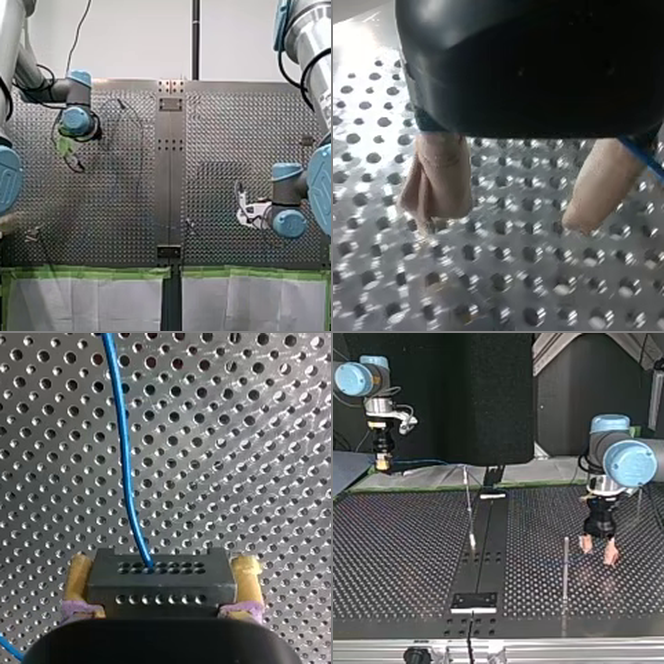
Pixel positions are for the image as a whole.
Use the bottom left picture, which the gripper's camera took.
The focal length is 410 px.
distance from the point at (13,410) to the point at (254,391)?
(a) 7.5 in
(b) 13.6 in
(a) 7.5 in

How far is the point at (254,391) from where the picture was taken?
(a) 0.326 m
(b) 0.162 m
(a) 0.326 m

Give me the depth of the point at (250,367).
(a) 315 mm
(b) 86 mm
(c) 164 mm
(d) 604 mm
(a) 315 mm

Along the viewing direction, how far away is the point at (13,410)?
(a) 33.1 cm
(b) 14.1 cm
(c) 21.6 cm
(a) 33.1 cm

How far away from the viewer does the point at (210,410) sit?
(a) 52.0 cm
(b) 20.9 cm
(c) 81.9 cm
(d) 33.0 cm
(d) 33.0 cm

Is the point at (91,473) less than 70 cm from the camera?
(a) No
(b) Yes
(b) Yes

